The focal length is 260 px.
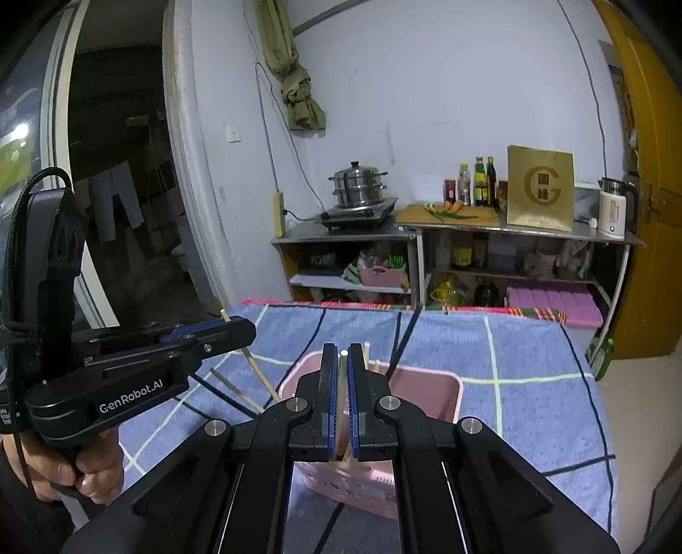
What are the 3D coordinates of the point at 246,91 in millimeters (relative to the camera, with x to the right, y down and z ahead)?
(-479, -1006, 1015)

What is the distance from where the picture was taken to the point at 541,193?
0.716 m

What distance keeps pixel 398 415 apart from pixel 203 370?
0.496 m

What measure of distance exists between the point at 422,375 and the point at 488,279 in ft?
4.418

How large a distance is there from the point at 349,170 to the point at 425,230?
471 mm

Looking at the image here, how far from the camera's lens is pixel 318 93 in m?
1.309

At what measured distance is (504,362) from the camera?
341 mm

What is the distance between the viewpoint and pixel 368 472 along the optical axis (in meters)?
0.160

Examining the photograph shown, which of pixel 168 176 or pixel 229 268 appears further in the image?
pixel 168 176

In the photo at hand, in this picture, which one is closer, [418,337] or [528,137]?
[418,337]

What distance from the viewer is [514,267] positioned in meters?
1.163

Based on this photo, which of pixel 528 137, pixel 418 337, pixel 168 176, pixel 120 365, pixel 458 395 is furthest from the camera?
pixel 168 176

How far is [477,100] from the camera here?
97.0 cm

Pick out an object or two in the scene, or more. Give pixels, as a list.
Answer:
- loose chopstick (232, 385)

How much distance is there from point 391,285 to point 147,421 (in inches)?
42.55

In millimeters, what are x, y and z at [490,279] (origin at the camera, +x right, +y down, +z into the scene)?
(848, -39, 1303)

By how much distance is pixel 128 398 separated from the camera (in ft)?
0.227

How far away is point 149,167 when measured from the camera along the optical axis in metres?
2.167
